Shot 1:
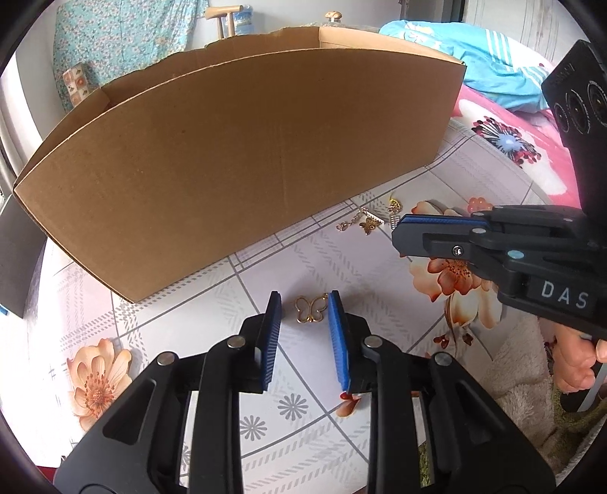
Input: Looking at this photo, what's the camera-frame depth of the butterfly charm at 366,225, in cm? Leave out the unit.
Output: 16.1
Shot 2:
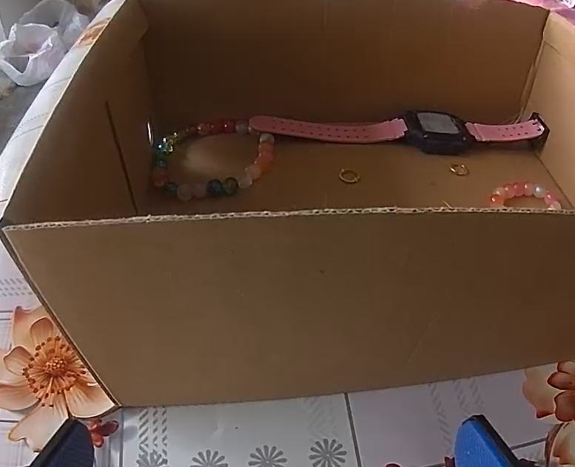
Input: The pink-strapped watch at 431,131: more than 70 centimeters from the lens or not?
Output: No
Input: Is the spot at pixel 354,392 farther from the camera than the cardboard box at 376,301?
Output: Yes
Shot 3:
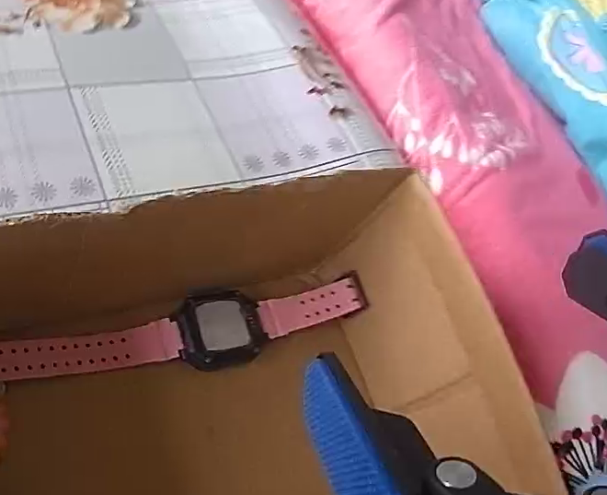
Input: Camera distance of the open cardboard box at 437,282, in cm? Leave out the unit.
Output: 28.8
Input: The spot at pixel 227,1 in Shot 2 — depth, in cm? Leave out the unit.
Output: 26.0
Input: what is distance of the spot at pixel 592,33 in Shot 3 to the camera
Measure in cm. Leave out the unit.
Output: 59.5
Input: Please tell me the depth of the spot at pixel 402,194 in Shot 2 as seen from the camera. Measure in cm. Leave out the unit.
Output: 28.1
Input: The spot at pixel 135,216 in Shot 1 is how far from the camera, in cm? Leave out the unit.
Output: 8.3
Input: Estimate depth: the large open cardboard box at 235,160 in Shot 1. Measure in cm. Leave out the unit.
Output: 9.5
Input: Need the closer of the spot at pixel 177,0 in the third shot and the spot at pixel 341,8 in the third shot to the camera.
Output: spot at pixel 177,0 in the third shot
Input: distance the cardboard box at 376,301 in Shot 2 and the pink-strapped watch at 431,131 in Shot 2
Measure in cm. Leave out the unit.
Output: 21.0
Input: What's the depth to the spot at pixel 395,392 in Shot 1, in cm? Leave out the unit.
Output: 5.2
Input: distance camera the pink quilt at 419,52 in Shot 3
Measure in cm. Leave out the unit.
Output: 52.0
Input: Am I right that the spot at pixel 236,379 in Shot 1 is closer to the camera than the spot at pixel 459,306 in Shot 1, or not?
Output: Yes
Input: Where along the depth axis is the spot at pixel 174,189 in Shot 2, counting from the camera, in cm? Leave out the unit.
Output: 27.3
